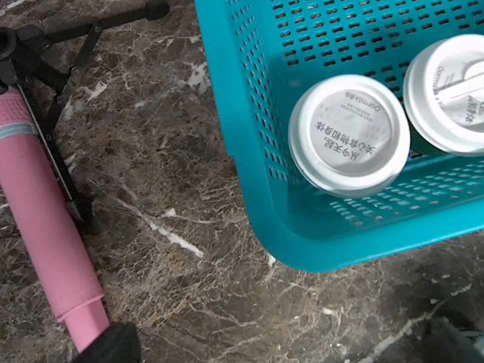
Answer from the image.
If the gripper must move toward the pink slim bottle @ (37,188), should it shift left or right in the camera image?

left

To keep a napkin apart from the pink slim bottle @ (37,188), which side of the photo, left or right, should it be placed on?

right

